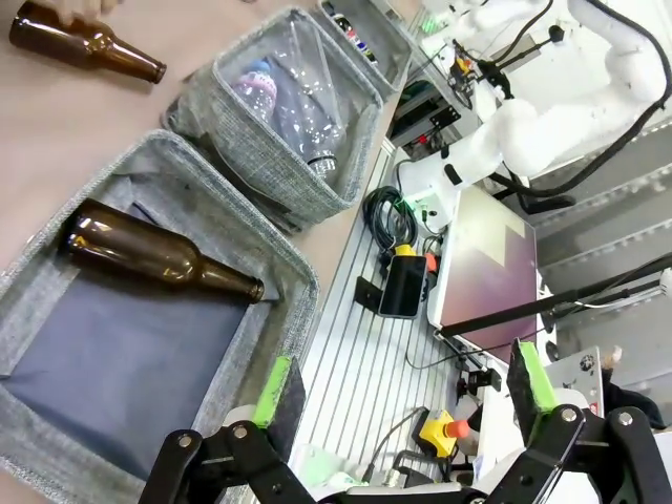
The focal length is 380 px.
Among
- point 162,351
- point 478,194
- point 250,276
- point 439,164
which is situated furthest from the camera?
point 478,194

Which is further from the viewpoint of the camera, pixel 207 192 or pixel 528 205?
pixel 528 205

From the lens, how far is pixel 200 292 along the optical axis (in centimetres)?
34.9

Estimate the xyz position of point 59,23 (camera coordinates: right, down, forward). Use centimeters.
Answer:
(-27.9, -23.6, 25.4)

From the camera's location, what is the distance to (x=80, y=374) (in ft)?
0.800

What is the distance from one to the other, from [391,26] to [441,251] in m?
0.593

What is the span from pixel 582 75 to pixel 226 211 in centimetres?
338.1

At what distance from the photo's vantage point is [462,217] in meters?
1.061

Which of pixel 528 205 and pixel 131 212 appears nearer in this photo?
pixel 131 212

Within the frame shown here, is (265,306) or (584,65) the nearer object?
(265,306)

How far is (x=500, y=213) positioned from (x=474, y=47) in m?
1.481

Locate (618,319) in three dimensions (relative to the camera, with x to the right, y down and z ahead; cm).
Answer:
(204.2, 44.8, 219.1)

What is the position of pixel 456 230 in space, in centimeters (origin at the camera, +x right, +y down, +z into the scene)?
(33.2, -7.6, 102.0)

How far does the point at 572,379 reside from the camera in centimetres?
94.0

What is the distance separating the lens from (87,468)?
214 mm

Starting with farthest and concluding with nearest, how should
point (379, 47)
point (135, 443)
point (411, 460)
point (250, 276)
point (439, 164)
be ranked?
point (439, 164)
point (379, 47)
point (411, 460)
point (250, 276)
point (135, 443)

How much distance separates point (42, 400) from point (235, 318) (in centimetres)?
20.5

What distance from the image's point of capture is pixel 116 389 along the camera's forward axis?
0.861 ft

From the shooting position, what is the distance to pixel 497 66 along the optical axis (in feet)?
6.657

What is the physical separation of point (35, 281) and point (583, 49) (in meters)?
3.503

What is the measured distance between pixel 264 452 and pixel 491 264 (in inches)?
40.44

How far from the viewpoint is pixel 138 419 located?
267 millimetres

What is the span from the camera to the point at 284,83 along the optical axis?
527 millimetres
